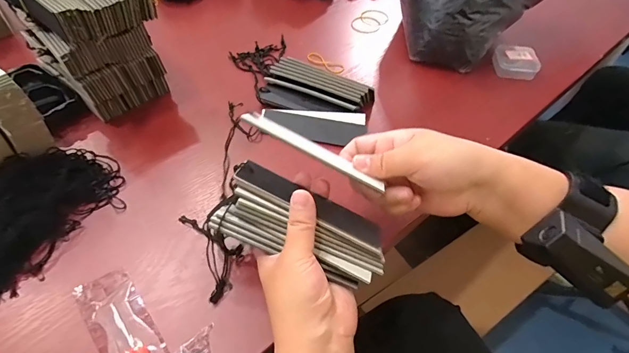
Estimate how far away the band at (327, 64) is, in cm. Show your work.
Endpoints: (307, 55), (343, 72)
Real size ≈ 5.8 cm
Size in the image = sqrt((343 - 307)^2 + (72 - 55)^2) = 40 px
Focal length ≈ 350 px
Distance = focal length * real size / size in the image = 350 * 5.8 / 40 = 50.8 cm
